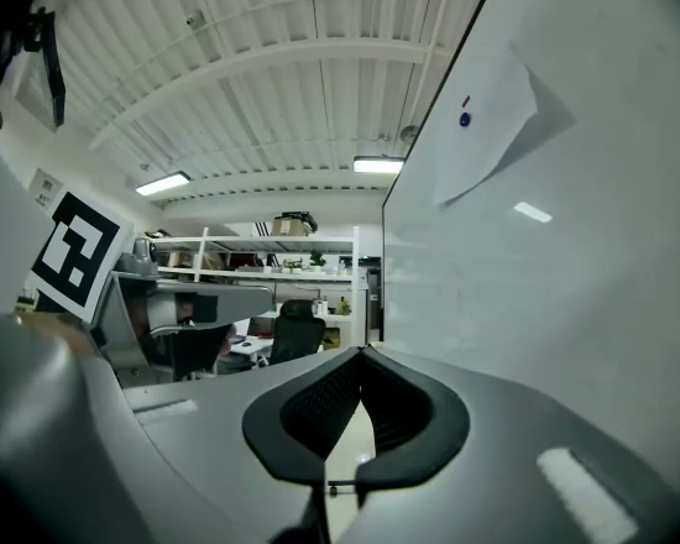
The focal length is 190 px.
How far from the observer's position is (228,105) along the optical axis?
1.26 m

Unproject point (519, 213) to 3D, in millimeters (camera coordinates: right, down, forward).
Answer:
(232, -73, 171)

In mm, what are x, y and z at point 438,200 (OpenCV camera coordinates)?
(235, -171, 392)

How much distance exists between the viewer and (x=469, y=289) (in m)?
0.28

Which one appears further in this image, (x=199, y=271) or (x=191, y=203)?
(x=191, y=203)

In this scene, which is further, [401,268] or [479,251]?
[401,268]

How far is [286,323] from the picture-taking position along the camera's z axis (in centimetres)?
146.3

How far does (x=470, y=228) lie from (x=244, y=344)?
1.78 m

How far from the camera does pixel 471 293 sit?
27.7 cm

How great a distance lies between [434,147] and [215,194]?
3.47 m

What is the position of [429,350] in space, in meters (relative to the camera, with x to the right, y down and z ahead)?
(0.219, 0.201, 0.420)

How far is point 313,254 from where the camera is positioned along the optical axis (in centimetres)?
205.1

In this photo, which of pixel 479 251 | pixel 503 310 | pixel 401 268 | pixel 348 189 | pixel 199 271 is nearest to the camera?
pixel 503 310

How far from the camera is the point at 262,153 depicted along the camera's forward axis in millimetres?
1970

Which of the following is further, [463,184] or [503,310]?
[463,184]

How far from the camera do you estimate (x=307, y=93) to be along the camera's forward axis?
3.942 ft

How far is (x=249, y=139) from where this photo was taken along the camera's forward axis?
170.0cm

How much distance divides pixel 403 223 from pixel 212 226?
11.918 feet

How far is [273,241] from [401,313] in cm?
177.5

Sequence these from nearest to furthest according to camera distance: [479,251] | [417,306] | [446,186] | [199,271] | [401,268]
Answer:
1. [479,251]
2. [446,186]
3. [417,306]
4. [401,268]
5. [199,271]

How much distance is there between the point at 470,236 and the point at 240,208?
3157mm

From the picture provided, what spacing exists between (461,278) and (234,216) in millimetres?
3256

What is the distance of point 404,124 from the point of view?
56.51 inches
